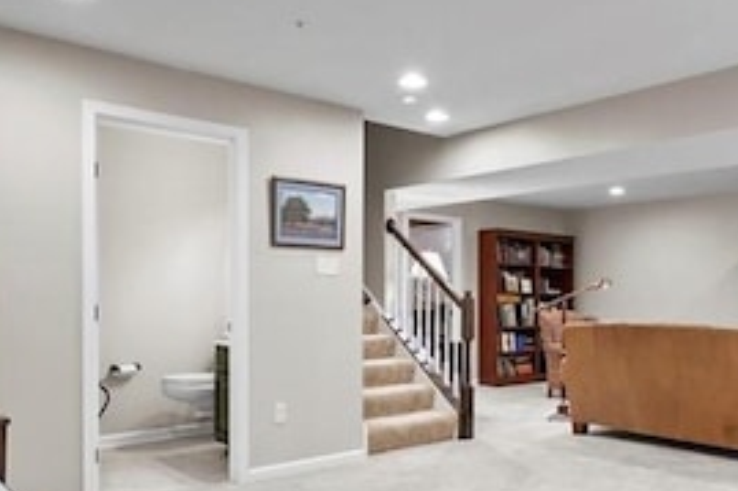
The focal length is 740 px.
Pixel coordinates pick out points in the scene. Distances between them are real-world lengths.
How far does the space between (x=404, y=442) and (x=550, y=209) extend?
515 cm

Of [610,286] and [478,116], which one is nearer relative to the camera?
[478,116]

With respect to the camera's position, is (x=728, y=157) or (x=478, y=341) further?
(x=478, y=341)

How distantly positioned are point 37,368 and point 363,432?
1957 mm

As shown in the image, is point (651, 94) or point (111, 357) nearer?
point (651, 94)

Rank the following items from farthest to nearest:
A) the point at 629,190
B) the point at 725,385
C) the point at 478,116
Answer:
1. the point at 629,190
2. the point at 478,116
3. the point at 725,385

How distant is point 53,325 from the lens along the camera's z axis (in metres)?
3.73

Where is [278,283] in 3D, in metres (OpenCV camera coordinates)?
(-0.49, 0.24, 4.45)

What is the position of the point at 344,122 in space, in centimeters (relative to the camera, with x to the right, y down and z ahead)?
(-12, -76, 484)

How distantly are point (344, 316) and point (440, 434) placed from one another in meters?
1.20

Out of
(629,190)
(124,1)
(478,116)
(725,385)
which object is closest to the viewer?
(124,1)

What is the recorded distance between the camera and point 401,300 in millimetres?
6101

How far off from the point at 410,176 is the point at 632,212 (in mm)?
3897

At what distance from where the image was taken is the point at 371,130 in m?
6.47

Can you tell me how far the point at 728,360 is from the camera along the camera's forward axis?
13.6 ft

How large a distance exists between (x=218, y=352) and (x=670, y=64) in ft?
11.7

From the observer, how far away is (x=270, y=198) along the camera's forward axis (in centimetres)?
445

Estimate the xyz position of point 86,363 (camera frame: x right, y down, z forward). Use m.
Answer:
(-1.33, 0.59, 3.79)

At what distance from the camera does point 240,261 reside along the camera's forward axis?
14.1 feet

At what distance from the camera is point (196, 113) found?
4.25 metres

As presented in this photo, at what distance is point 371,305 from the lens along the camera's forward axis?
20.0ft

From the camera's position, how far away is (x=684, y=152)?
14.7 feet

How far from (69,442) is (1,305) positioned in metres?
0.72
